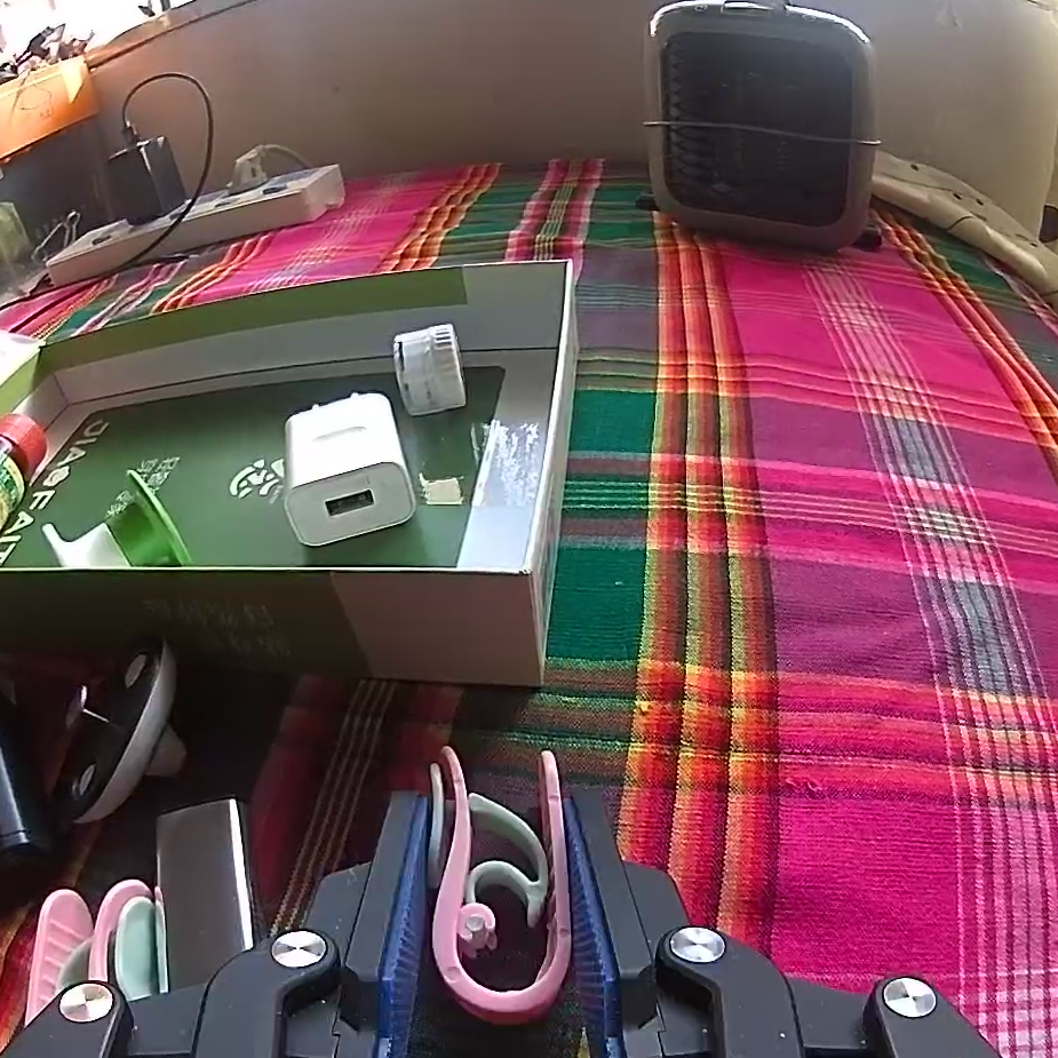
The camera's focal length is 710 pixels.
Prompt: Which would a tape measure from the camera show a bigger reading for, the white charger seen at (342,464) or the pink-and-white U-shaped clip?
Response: the white charger

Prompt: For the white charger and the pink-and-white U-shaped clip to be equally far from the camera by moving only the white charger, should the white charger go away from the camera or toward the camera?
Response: toward the camera

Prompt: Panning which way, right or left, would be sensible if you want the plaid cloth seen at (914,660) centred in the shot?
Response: right

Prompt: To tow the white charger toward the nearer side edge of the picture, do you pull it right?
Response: no

